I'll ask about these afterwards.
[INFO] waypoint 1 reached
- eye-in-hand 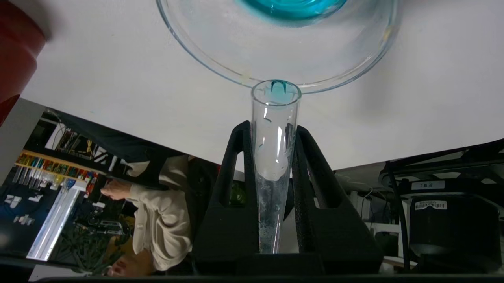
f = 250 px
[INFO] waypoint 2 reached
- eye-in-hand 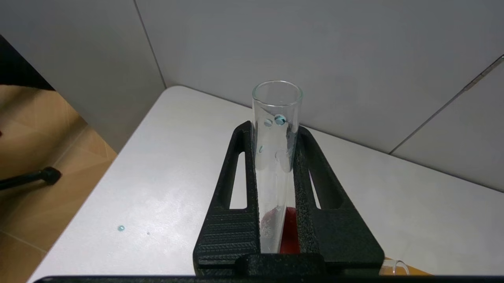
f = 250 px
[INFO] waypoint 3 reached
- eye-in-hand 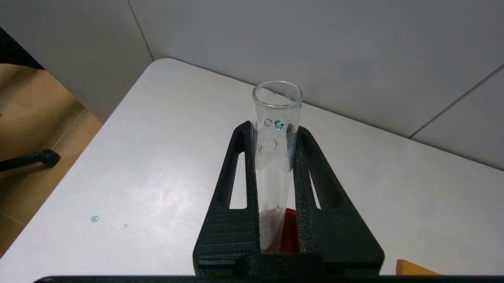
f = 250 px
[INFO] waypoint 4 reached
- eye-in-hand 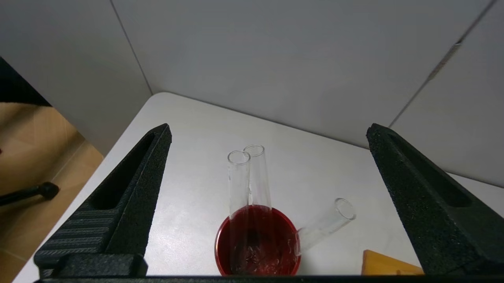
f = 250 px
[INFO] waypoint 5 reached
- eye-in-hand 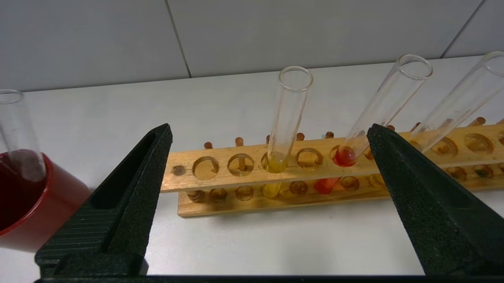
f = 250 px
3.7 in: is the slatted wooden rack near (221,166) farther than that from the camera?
yes

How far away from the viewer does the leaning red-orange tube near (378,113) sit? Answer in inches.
roughly 6.5 in

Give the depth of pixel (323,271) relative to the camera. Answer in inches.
roughly 9.9 in

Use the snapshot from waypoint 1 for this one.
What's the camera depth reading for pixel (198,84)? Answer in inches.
roughly 9.2 in

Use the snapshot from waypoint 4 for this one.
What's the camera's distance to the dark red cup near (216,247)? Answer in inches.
roughly 9.4 in

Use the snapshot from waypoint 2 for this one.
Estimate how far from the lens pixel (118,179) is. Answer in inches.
roughly 14.2 in

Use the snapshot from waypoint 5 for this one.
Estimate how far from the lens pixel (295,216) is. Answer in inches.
roughly 11.2 in

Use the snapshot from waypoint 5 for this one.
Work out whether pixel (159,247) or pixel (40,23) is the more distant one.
pixel (40,23)

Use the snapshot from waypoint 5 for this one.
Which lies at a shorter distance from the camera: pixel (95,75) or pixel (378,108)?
pixel (378,108)

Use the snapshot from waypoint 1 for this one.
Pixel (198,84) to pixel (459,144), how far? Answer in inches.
roughly 9.3 in

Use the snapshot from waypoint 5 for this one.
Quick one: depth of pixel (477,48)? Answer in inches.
roughly 15.8 in

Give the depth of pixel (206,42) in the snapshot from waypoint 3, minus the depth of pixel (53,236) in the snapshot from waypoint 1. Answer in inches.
-97.1 in

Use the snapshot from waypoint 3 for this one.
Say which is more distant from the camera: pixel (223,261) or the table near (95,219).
the table near (95,219)

